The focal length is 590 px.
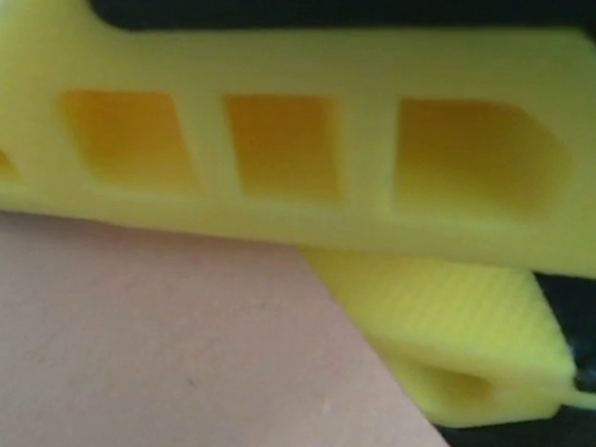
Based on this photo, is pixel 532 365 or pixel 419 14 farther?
pixel 532 365

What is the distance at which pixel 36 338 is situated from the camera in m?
0.048

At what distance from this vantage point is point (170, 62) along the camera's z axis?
0.034 m

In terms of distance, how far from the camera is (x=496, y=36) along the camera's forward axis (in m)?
0.028

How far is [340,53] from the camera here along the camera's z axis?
0.031 meters

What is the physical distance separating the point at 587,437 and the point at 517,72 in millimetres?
50

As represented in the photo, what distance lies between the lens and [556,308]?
56 millimetres

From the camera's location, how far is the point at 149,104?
1.92 inches

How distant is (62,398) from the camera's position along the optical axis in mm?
46

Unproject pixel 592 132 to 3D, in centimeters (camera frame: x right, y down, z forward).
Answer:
(1.5, -0.5, 3.2)

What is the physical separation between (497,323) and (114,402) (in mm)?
33

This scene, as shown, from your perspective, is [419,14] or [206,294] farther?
[206,294]

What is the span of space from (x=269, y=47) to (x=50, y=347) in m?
0.032

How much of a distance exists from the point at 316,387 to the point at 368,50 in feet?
0.090

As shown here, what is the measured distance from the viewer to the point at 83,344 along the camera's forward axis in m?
0.048

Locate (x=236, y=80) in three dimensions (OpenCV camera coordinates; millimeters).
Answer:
(-4, -8, 34)

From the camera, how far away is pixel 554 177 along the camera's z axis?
3.7 cm

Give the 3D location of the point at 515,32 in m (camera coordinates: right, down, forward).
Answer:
(0.010, -0.009, 0.028)
